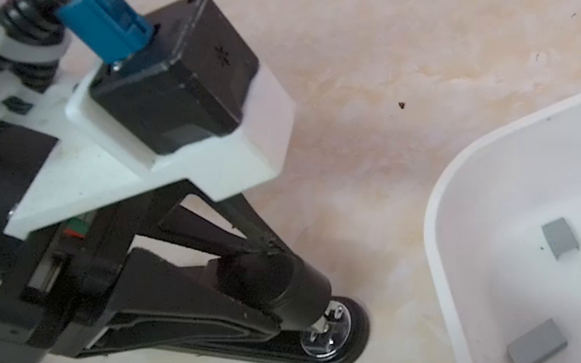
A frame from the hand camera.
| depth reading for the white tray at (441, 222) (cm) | 20.9 |
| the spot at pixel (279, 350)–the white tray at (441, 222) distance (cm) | 11.1 |
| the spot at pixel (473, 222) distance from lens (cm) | 22.9 |
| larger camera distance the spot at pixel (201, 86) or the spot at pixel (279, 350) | spot at pixel (279, 350) |
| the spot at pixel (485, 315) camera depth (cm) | 22.7 |
